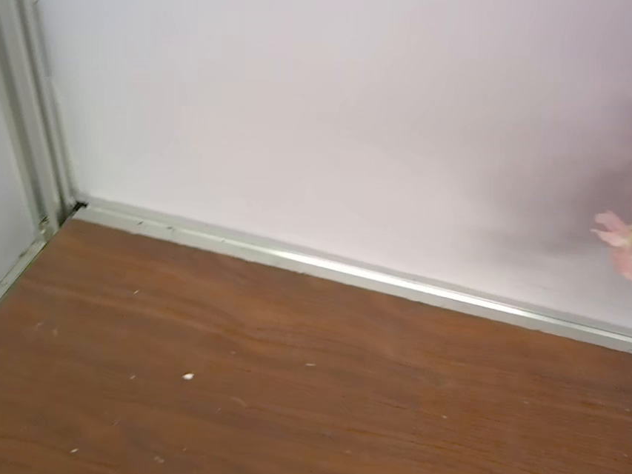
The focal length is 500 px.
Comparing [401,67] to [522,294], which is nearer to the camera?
[401,67]

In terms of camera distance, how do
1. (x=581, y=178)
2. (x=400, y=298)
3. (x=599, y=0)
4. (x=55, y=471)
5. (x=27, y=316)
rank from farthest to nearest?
(x=400, y=298), (x=581, y=178), (x=27, y=316), (x=599, y=0), (x=55, y=471)

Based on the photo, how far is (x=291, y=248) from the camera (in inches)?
18.68

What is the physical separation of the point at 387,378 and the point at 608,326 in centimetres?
22.8

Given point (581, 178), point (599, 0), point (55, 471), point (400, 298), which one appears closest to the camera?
point (55, 471)

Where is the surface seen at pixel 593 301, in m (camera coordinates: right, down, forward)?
(0.249, 0.056, 0.459)

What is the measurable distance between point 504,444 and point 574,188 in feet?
0.64

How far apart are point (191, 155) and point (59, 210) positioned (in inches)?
5.54

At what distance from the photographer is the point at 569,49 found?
35.7 cm

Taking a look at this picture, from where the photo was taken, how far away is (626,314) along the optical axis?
46.0 cm

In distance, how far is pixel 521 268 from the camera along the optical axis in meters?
0.46

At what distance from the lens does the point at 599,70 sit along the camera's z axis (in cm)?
36.0

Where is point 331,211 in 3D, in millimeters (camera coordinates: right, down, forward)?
(13, -19, 458)

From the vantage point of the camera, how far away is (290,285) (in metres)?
0.44

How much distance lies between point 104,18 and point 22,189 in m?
0.15

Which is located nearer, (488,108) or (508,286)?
(488,108)

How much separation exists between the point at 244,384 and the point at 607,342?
32.4cm

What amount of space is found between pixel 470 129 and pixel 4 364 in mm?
382

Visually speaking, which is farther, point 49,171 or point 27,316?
point 49,171

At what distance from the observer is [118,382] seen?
34.0 centimetres

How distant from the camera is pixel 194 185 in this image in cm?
46.7

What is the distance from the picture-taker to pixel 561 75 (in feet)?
1.20

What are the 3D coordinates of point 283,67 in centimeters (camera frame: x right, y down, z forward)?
(-2.6, -11.9, 39.6)
